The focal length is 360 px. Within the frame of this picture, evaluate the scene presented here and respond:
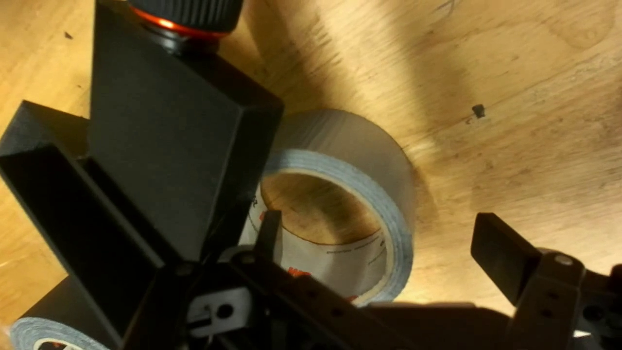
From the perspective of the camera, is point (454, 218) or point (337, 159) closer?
point (337, 159)

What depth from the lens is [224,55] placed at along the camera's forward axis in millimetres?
176

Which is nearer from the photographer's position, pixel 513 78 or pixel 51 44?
pixel 513 78

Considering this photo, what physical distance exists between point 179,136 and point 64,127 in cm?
9.9

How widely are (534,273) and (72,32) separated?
0.238m

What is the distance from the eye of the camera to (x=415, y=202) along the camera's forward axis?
7.31 inches

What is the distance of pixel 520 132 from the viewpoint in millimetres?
157

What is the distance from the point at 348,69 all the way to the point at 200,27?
0.078 metres

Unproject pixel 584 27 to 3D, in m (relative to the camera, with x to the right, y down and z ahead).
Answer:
(0.102, -0.056, 0.133)

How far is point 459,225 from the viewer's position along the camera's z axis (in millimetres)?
189

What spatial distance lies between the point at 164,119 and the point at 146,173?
0.026 meters

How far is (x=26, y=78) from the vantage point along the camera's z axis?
21.6 cm

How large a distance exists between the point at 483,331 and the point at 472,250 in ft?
0.261

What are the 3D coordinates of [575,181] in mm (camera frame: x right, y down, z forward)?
(119, 2, 162)

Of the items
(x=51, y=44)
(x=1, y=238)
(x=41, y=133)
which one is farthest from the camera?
(x=1, y=238)

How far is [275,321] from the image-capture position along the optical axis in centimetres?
9.5

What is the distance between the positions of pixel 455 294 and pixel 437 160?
90 millimetres

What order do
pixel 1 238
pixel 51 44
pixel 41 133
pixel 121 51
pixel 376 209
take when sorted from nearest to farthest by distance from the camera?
pixel 121 51 < pixel 376 209 < pixel 41 133 < pixel 51 44 < pixel 1 238

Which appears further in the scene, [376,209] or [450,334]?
[376,209]

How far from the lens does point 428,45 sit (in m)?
0.150

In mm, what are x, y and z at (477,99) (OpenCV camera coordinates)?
(72, -34, 156)

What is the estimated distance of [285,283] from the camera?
9.6 cm

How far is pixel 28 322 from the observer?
272mm
